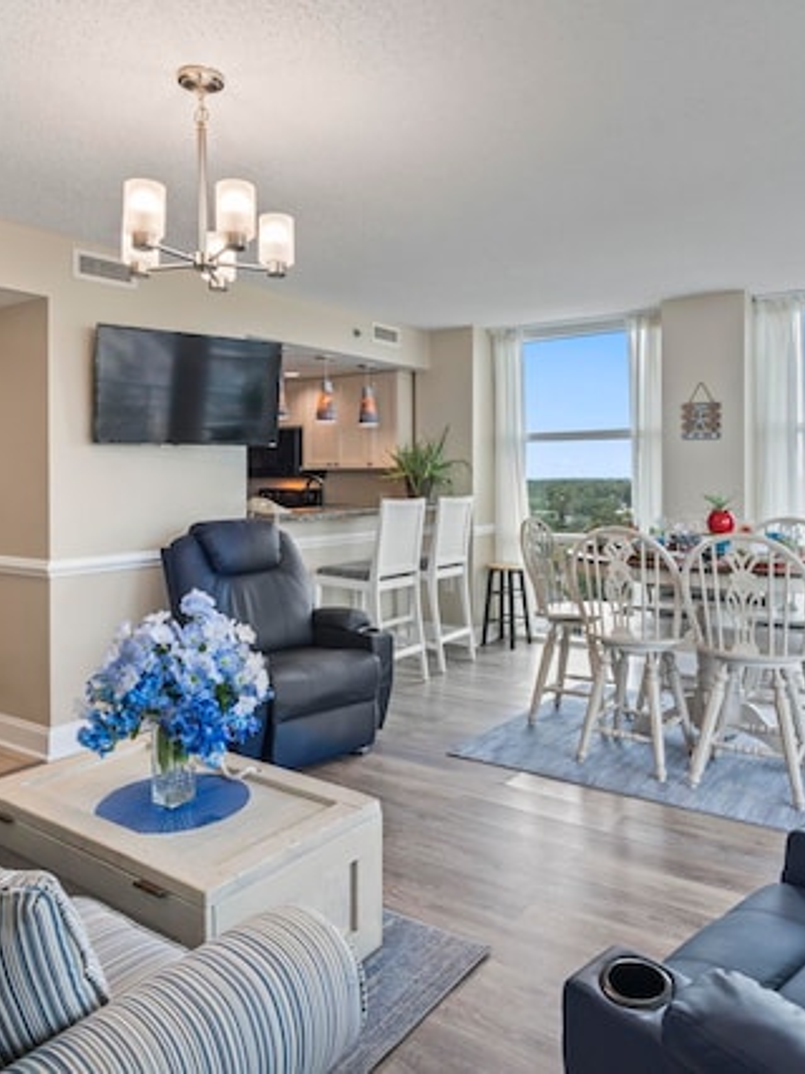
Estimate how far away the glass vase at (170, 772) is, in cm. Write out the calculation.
Edges: (162, 727), (160, 807)
Real size ≈ 21.3 cm
Apparent size = √((162 − 160)² + (807 − 727)²) = 80 px
Focal length ≈ 820 px
Distance = focal length × real size ÷ apparent size = 820 × 21.3 ÷ 80 = 218.3 cm
